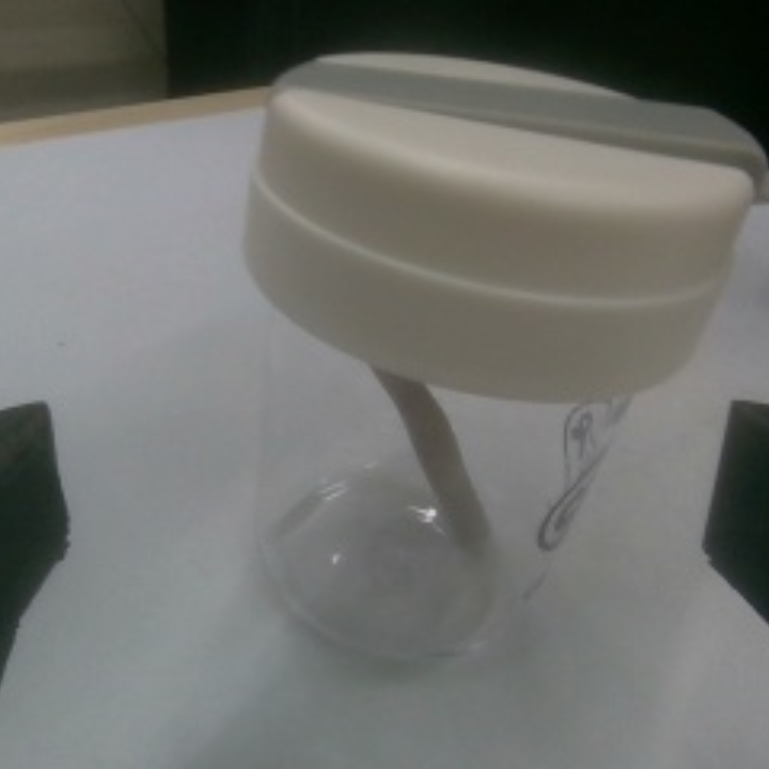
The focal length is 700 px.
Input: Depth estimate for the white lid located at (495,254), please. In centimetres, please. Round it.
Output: about 9 cm
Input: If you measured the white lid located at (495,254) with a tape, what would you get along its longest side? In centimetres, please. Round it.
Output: about 7 cm
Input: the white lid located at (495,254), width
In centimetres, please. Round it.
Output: about 4 cm
